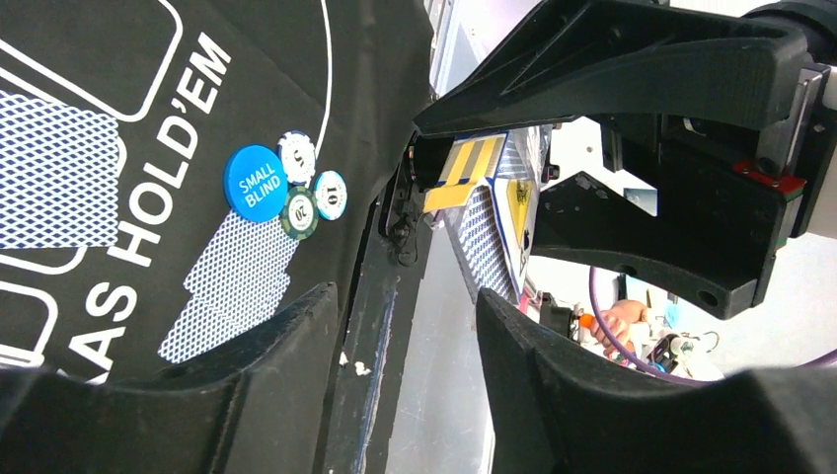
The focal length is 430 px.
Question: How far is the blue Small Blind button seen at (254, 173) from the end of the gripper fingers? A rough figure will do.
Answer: 17 centimetres

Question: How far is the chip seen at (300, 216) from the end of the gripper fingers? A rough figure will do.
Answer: 19 centimetres

